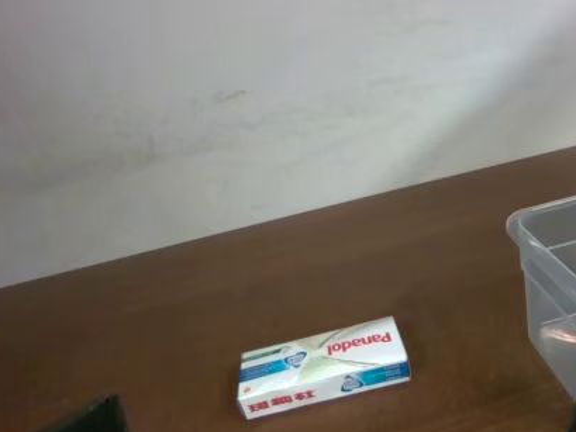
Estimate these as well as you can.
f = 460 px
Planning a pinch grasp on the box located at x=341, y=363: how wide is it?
approx. 0.048 m
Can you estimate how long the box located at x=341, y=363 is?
approx. 0.122 m
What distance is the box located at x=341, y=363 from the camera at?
approx. 0.326 m
